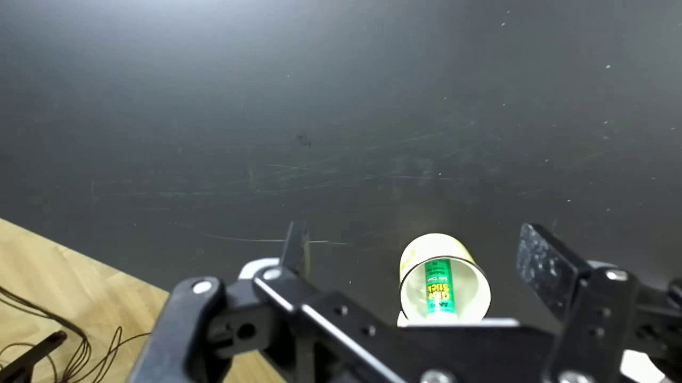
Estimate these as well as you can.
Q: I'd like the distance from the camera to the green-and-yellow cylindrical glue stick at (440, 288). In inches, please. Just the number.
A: 16.5
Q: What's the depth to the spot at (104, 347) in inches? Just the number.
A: 59.1
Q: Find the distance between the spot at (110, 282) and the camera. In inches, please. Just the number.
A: 56.9
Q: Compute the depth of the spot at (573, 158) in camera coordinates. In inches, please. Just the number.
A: 17.5
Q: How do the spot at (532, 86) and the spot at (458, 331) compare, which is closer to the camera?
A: spot at (458, 331)
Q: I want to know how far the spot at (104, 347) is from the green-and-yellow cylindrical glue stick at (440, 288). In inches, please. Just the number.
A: 61.6
